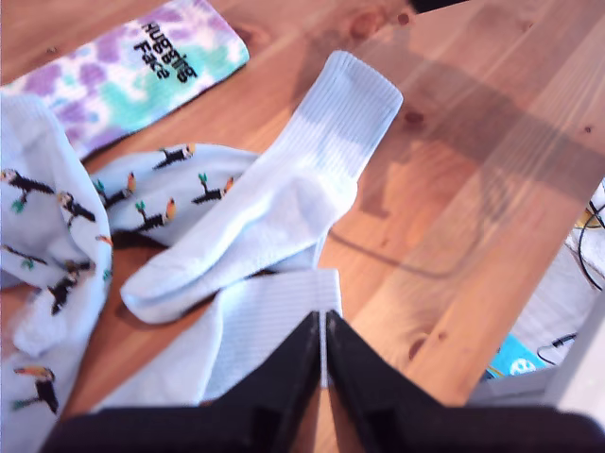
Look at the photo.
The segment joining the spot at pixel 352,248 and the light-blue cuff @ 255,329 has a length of 0.086 m.
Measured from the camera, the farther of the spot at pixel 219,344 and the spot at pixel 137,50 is the spot at pixel 137,50.
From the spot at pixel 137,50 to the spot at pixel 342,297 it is 0.221 m.
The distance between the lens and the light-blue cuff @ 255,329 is 0.251 m.
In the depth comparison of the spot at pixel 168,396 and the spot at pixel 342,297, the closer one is the spot at pixel 168,396.
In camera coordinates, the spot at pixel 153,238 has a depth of 0.254 m.
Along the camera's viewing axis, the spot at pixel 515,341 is 1.037 m out.
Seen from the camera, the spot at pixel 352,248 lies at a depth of 0.292 m.
